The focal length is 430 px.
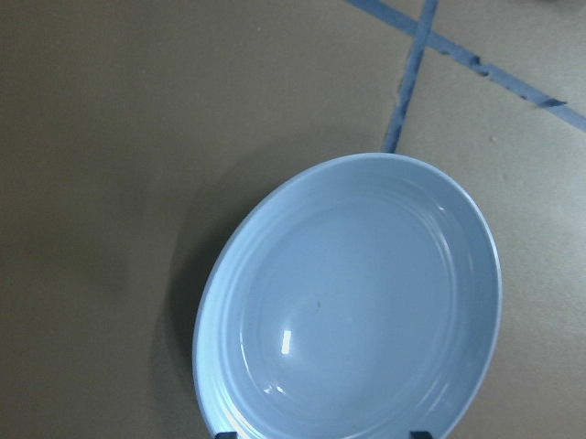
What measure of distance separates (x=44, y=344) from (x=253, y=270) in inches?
4.13

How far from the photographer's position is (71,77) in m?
0.192

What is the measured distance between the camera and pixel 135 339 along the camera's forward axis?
0.216 m

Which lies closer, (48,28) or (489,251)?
(48,28)

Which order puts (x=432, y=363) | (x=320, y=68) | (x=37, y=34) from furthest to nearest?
(x=432, y=363), (x=320, y=68), (x=37, y=34)

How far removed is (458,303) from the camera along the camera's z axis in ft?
0.954

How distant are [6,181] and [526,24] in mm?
331

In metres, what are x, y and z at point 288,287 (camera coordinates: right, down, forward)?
(-0.003, 0.037, 0.242)

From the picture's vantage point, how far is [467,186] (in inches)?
11.49

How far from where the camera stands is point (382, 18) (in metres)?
0.251

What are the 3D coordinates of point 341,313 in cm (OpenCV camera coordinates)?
(3.0, 5.6, 25.9)

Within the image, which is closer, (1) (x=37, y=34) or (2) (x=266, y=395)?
(1) (x=37, y=34)

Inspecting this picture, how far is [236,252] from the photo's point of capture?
0.210 metres

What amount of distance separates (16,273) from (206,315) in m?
0.087

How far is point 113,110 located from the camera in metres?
0.201

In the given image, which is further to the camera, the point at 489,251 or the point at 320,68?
the point at 489,251

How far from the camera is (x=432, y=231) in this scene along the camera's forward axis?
0.276m

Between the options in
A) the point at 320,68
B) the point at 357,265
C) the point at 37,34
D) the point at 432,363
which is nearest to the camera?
the point at 37,34

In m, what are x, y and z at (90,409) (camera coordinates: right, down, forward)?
(-0.101, 0.093, 0.211)

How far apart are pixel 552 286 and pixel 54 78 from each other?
0.366 m

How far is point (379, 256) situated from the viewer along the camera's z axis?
0.870 ft

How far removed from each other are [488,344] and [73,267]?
25.5 centimetres

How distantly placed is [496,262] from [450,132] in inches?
3.56
